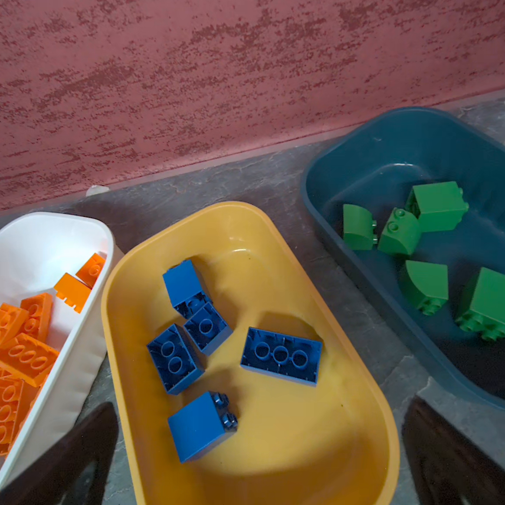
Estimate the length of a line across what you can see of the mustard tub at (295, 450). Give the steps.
Physical size ≈ 17.2 cm
Edge pixels: (117, 396), (355, 350)
Size in pixels = √((355 − 117)² + (396 − 350)²) = 242 px
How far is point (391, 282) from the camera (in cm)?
27.7
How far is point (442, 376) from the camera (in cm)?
20.2
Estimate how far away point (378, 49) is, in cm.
33.4
